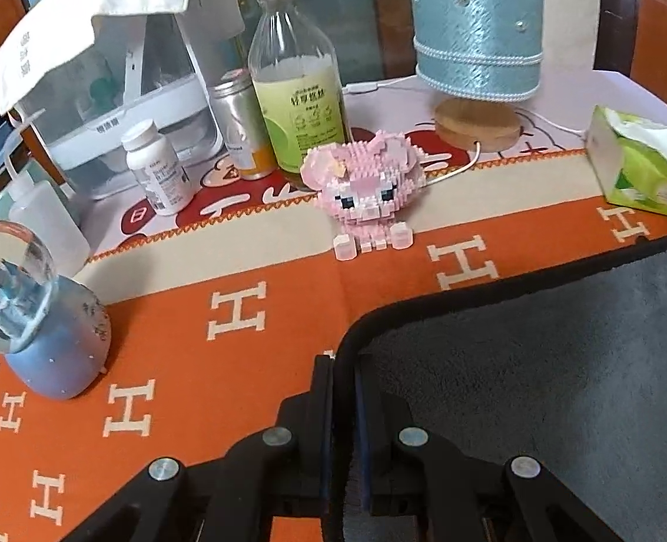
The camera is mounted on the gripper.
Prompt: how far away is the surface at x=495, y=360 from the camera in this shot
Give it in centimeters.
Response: The camera is 20.0 cm from the surface at x=495, y=360.

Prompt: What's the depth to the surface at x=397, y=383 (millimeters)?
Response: That's 202 mm.

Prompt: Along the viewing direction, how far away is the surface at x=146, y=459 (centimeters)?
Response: The depth is 20.0 cm.

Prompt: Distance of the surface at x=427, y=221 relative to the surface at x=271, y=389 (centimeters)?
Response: Close to 18.1 cm.

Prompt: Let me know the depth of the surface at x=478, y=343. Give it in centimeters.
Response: About 20.9 cm.

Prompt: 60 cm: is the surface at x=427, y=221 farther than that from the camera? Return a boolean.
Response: False

